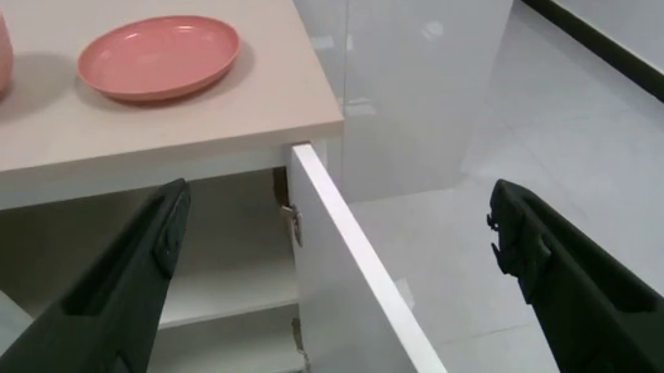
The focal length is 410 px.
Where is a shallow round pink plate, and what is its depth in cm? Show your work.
Position in the image: (162, 57)
Edges: (77, 67), (238, 50)
Size in the image = sqrt((238 - 77)**2 + (67 - 50)**2) = 162 px
Real size ~ 16.4 cm
Depth = focal length * real size / size in the image = 410 * 16.4 / 162 = 41.5 cm
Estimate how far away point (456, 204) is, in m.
1.284
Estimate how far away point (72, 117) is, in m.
0.378
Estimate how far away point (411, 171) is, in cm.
138.8
